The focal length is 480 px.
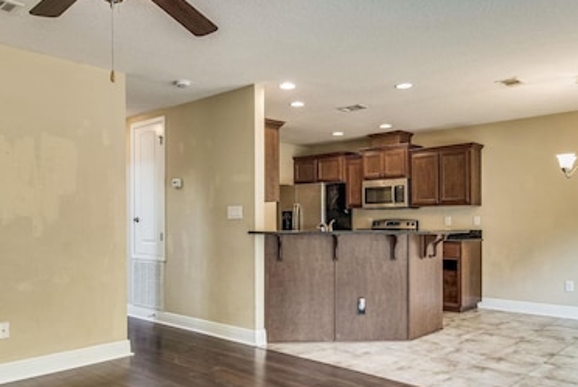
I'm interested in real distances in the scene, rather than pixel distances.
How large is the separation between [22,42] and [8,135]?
684 mm

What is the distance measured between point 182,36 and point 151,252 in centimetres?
308

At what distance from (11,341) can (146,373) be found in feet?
3.39

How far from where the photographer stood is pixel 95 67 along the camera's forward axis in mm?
4270

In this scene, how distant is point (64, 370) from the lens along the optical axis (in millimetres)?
3789

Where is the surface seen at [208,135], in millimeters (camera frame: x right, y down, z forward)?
(-836, -585, 5207)

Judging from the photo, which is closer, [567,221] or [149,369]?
[149,369]

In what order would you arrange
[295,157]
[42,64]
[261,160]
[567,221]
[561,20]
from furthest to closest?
[295,157] → [567,221] → [261,160] → [42,64] → [561,20]

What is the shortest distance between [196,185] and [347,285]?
195 cm

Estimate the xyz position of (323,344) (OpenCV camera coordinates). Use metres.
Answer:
(0.35, 1.49, 4.57)

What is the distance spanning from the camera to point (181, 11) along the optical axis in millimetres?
2425

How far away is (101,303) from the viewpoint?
4.13 meters

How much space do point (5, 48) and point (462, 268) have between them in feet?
17.7

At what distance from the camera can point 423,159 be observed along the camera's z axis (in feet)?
22.9

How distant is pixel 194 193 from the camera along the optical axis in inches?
208

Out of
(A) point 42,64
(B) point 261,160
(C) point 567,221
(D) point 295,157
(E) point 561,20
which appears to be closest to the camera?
(E) point 561,20

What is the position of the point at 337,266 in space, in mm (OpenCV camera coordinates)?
(502, 750, 4776)

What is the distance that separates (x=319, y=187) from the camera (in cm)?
790

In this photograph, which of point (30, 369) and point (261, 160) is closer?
point (30, 369)

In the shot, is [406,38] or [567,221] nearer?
[406,38]

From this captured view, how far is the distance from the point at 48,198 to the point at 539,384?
4.02 meters

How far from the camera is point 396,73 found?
173 inches

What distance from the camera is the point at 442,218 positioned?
704cm
